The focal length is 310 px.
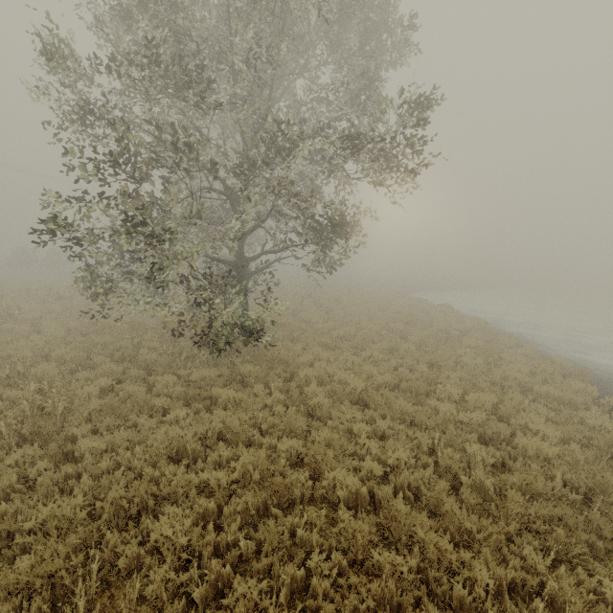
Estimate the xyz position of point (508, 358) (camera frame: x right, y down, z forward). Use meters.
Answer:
(8.19, 2.12, 12.45)

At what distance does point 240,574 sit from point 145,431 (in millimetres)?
3280

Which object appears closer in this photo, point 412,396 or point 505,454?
point 505,454

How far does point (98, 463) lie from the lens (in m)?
5.46

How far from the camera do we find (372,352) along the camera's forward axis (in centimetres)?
1188

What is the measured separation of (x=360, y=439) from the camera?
6.78 metres

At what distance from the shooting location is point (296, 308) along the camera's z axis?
19.6 meters

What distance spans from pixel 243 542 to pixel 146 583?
119 cm

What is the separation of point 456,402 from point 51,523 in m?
9.03

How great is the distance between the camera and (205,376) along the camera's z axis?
29.7ft

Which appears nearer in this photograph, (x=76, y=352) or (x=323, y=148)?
(x=323, y=148)

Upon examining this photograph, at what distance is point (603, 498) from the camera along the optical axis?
16.2 feet

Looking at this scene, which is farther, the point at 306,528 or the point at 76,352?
the point at 76,352

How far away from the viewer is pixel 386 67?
10.9 metres

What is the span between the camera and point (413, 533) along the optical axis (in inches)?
159

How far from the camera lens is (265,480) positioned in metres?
5.22

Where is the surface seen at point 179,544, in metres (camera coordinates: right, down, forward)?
(-1.68, 3.15, 4.05)

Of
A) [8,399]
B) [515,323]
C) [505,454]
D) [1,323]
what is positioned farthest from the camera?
[515,323]

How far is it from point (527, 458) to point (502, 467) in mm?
524

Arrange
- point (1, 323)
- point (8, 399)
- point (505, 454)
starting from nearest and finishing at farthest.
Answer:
point (505, 454)
point (8, 399)
point (1, 323)
